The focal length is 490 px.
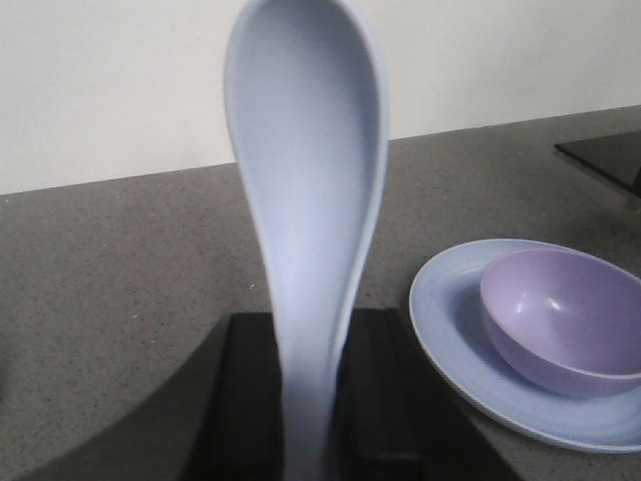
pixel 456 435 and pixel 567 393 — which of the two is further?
pixel 567 393

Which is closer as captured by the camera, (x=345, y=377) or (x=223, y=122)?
(x=345, y=377)

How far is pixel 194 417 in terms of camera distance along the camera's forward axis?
0.07 metres

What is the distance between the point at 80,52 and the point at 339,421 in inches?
23.88

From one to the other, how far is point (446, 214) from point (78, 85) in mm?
469

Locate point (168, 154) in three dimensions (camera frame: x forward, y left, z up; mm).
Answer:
(680, 193, 90)

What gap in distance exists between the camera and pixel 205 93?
65.2 cm

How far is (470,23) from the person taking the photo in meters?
0.72

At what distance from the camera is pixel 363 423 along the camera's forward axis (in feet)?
0.25

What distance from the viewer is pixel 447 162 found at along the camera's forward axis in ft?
2.33

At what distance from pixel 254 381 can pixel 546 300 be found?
0.41 metres

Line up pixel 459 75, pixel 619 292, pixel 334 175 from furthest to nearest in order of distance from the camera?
pixel 459 75 → pixel 619 292 → pixel 334 175

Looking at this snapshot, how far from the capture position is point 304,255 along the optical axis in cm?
10.9

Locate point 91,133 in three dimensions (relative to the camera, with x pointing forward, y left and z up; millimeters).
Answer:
(632, 277, 110)

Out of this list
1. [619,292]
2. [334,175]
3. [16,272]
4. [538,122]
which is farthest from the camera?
[538,122]

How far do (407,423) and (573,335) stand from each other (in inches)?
15.80

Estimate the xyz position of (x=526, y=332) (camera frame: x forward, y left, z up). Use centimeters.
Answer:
(42.0, -18.2, -9.4)

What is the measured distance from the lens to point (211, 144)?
692 mm

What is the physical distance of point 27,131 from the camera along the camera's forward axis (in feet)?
1.99

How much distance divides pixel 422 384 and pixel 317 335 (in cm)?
2.3

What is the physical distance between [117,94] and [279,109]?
570 mm

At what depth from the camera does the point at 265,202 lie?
0.11 meters

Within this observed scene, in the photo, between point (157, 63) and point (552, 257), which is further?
point (157, 63)
